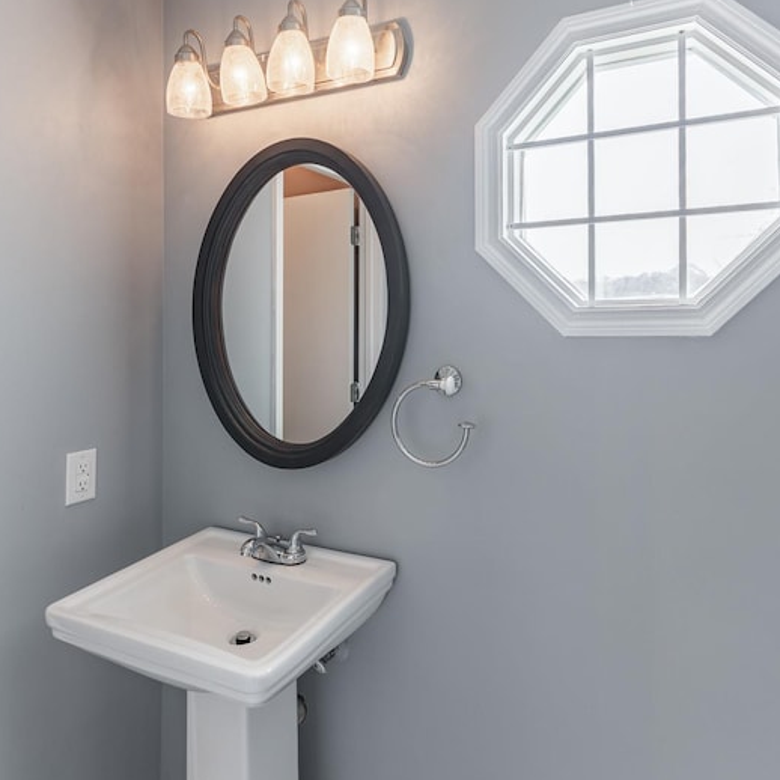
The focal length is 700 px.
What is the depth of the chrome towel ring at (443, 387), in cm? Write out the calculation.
Endpoints: (439, 368), (438, 469)
Real size ≈ 21.1 cm
Size in pixels = √((439 - 438)² + (469 - 368)²) = 101 px
Distance from the camera = focal length · real size / size in pixels = 700 · 21.1 / 101 = 146.2 cm
